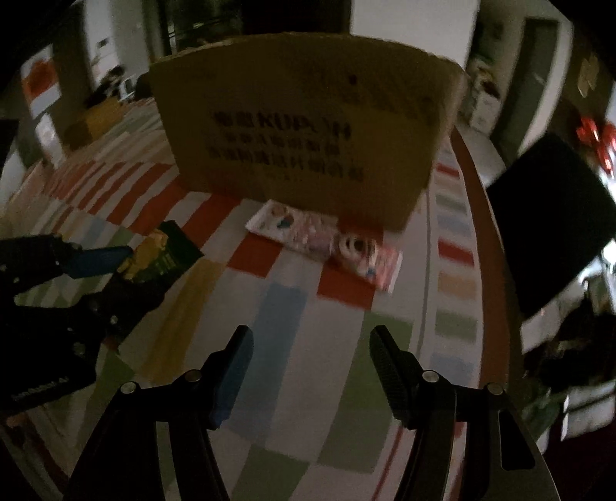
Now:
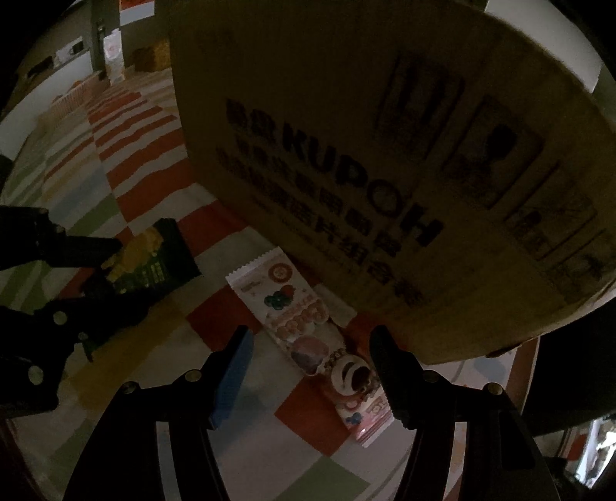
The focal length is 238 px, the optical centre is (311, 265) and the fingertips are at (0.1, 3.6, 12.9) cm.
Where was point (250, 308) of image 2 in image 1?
[270, 237]
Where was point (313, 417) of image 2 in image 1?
[345, 290]
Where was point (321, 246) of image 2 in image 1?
[296, 178]
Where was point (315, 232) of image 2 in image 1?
[291, 168]
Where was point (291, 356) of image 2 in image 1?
[309, 250]
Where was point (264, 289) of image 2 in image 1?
[273, 222]
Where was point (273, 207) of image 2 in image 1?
[260, 168]
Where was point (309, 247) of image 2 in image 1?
[290, 184]
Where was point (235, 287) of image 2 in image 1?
[254, 230]
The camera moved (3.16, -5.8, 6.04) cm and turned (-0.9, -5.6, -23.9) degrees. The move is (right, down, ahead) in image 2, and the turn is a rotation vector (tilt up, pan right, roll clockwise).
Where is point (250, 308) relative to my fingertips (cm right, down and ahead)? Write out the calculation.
Match in image 1: (270, 237)
Lens distortion: small
With the camera's turn undone = (270, 237) rotated by (0.9, 5.6, 23.9) degrees = (308, 224)
Shift in y = 224 - 308 = -84 px
Pixels from centre = 224 - 265 = -41 px
Depth = (focal length * move down - pixels from centre * move ahead) / shift = (238 * (-5.8) - (-41) * 6.04) / (-84) = (-1380.4 - (-247.64)) / (-84) = -1132.76 / (-84) = 13.5 cm
Right of the camera ≈ -3.6 cm
Down from the camera ≈ 2.5 cm
Offset = (right, down, depth) - fingertips = (-3.6, 2.5, 13.5) - (0.1, 3.6, 12.9) = (-3.7, -1.1, 0.6) cm
Would the fingertips close on that exact spot? maybe
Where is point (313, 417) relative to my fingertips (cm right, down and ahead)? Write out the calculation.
Match in image 1: (345, 290)
Lens distortion: too large to triangulate
Depth by eye ≈ 11.1 cm
Right of the camera ≈ 0.1 cm
Down from the camera ≈ 8.3 cm
Offset = (right, down, depth) - fingertips = (0.1, 8.3, 11.1) - (0.1, 3.6, 12.9) = (0.0, 4.7, -1.8) cm
Would the fingertips close on that exact spot? no
